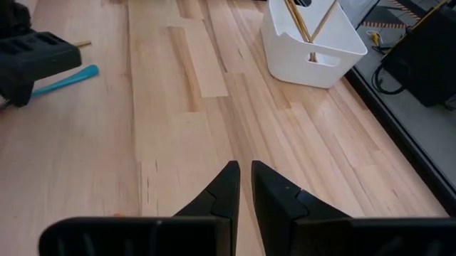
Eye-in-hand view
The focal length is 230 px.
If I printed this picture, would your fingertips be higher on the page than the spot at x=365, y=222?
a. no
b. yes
b
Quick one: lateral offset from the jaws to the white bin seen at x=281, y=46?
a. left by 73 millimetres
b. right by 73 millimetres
b
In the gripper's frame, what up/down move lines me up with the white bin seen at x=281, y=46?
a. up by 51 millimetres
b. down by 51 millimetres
a
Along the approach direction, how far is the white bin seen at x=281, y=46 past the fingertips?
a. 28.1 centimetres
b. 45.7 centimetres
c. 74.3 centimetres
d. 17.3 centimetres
a
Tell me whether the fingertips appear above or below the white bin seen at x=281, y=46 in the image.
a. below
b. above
a
